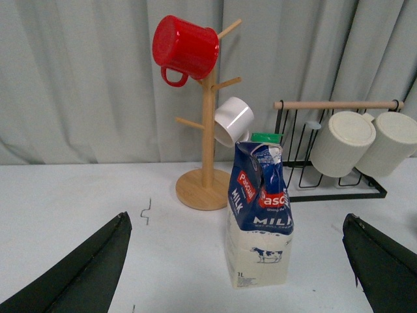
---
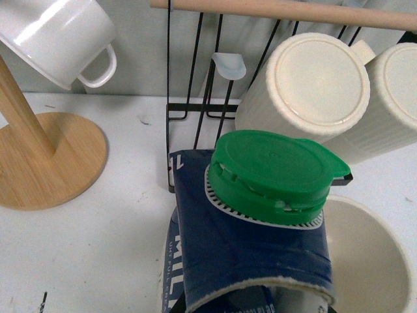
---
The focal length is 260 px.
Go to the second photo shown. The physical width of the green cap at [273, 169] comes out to 0.035 meters.
